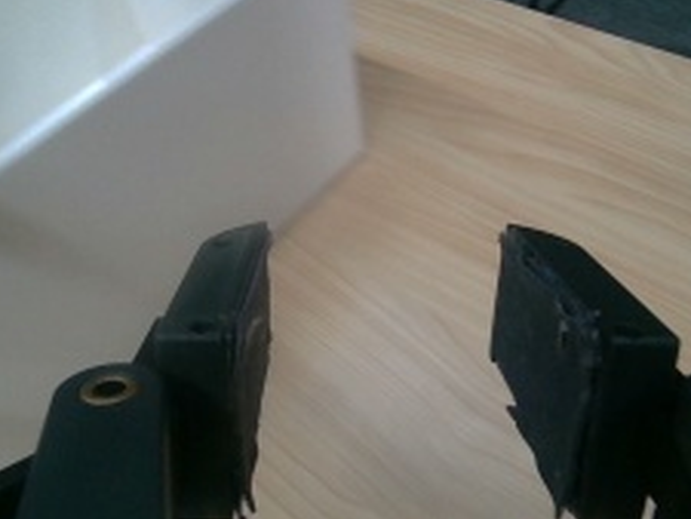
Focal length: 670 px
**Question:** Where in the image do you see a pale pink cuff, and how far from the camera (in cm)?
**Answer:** The camera can't see the pale pink cuff from here.

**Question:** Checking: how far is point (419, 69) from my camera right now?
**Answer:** Depth: 44.8 centimetres.

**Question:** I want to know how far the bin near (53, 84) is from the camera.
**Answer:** It's roughly 44.2 centimetres from the lens.

